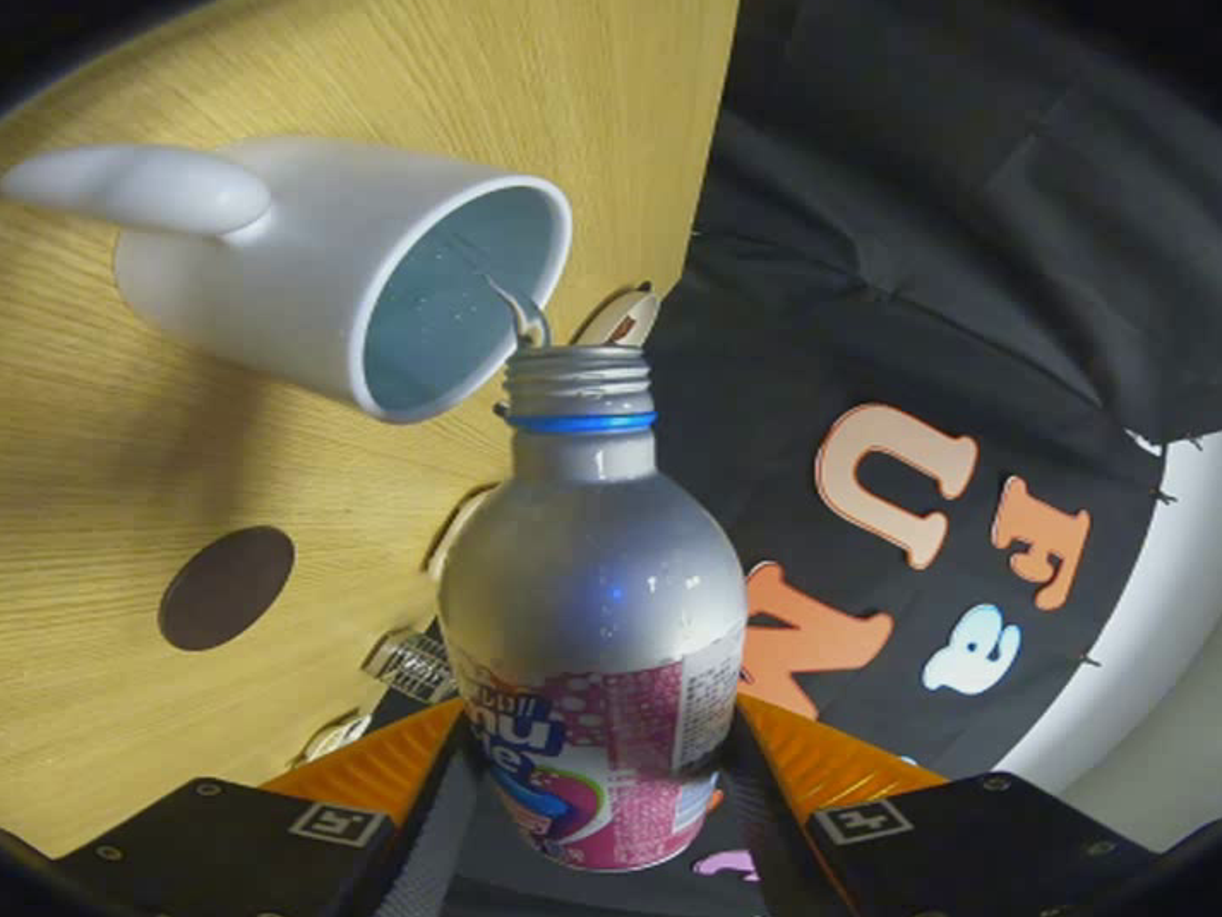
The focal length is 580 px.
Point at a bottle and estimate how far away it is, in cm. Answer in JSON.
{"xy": [593, 619], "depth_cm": 9.1}
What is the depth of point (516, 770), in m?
0.107
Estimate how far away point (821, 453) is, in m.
0.898
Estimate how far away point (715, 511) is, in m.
0.878
